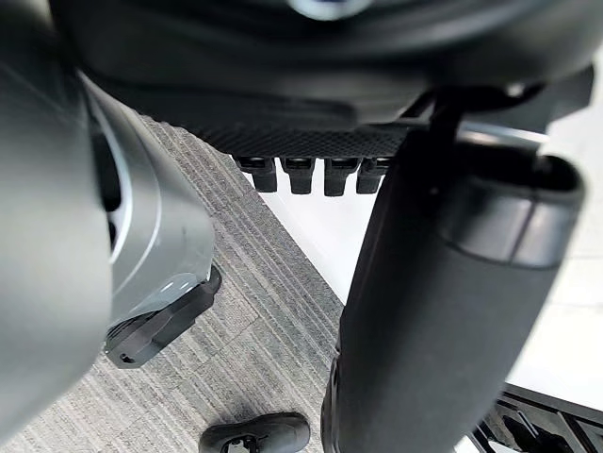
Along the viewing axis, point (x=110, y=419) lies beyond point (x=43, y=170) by sixteen inches.
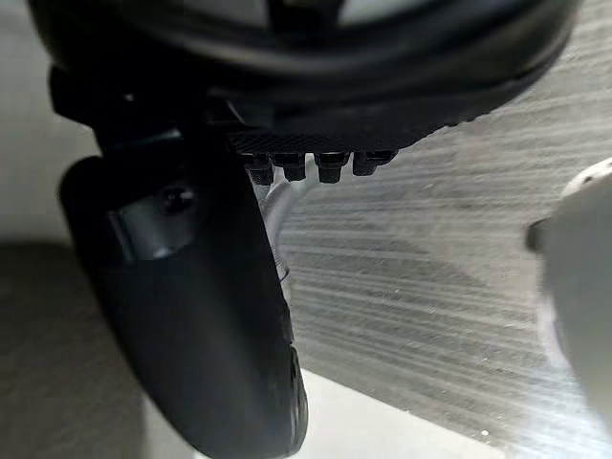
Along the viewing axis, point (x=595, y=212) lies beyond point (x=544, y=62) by three inches.
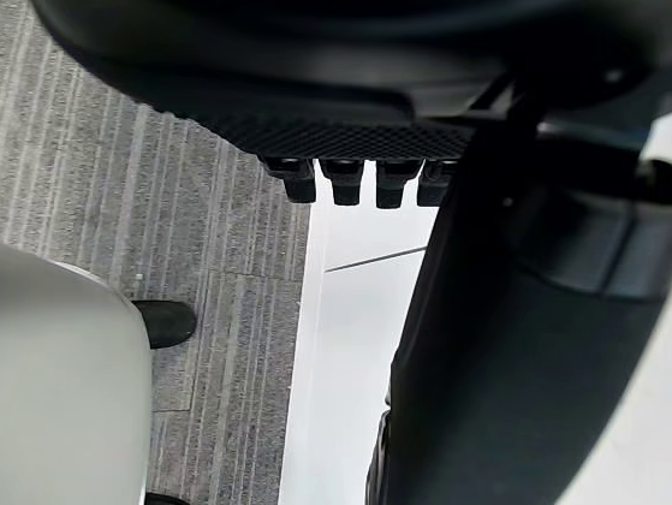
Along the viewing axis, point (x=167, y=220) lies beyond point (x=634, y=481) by seventeen inches.
